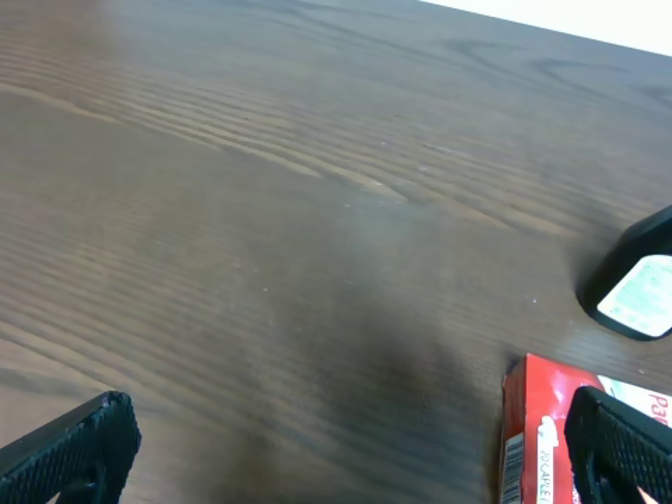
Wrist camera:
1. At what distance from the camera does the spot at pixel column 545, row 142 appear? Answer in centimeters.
37.5
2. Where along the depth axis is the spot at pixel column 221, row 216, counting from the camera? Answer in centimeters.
29.0
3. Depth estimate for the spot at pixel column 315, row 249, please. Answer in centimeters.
27.9
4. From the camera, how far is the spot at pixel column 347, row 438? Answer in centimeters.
20.9
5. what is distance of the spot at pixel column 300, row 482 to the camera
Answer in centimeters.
19.6
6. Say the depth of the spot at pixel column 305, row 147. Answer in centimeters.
34.1
